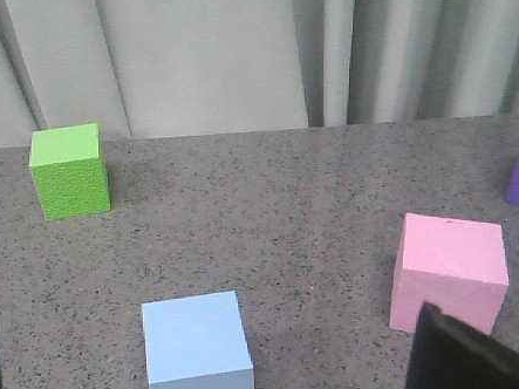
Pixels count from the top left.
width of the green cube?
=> 62mm.
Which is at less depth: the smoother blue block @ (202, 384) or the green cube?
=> The smoother blue block.
